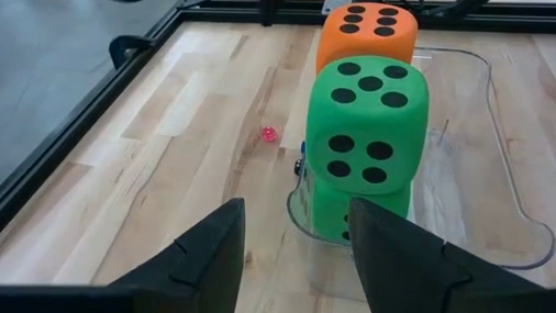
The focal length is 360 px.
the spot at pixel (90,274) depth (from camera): 33.8 cm
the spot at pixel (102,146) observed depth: 46.3 cm
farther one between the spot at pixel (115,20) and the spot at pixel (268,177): The spot at pixel (115,20)
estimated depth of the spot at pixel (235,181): 40.7 cm
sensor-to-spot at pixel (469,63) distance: 54.3 cm
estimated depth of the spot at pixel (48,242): 36.5 cm
